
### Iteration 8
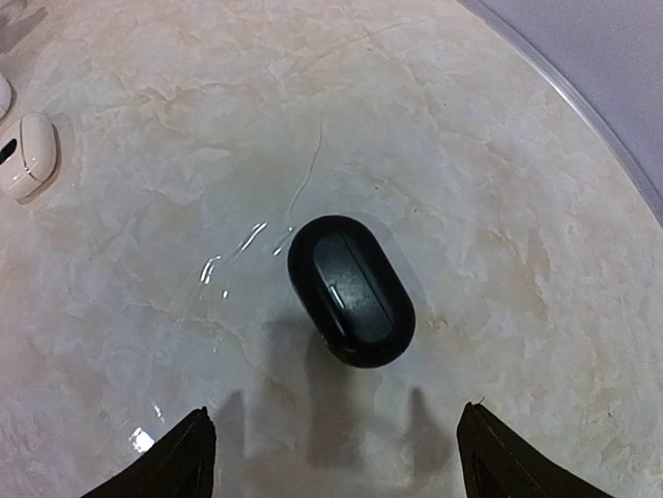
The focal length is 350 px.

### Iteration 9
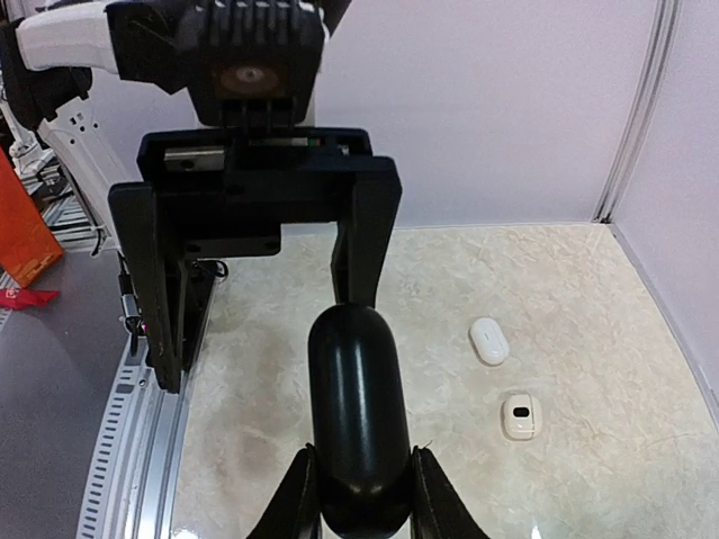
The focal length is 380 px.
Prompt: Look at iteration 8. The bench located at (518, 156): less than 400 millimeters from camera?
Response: Yes.


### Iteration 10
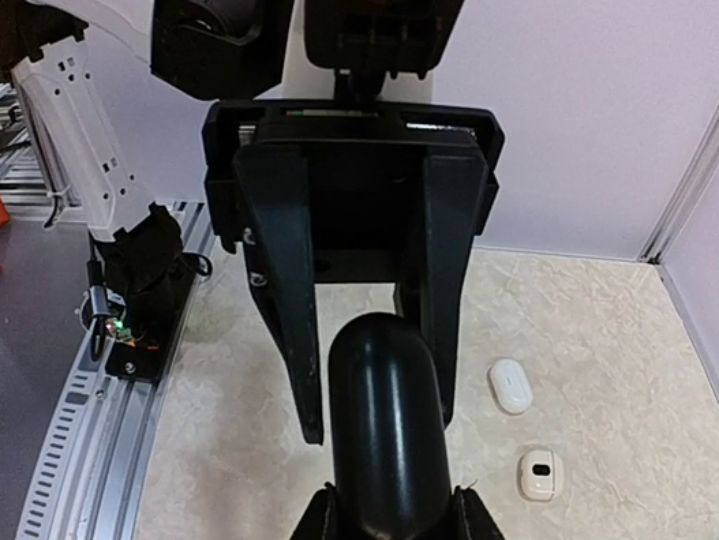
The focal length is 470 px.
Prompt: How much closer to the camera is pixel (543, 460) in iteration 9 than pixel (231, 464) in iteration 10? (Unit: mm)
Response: 58

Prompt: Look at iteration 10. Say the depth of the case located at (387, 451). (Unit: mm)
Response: 82

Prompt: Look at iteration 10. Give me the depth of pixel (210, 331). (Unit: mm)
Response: 530

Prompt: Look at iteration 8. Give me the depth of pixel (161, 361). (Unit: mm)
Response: 147

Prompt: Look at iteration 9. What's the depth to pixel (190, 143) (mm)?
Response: 145

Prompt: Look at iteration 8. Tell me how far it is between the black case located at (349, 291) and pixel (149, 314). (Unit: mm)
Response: 97

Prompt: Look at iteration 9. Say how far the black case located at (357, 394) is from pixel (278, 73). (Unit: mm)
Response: 83

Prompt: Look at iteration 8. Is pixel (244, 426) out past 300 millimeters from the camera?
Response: No.

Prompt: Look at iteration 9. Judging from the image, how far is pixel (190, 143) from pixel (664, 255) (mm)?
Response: 699

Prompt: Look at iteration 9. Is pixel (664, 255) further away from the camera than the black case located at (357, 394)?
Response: Yes.

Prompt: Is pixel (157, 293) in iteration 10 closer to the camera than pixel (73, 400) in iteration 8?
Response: No.

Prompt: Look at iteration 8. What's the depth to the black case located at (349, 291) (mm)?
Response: 136

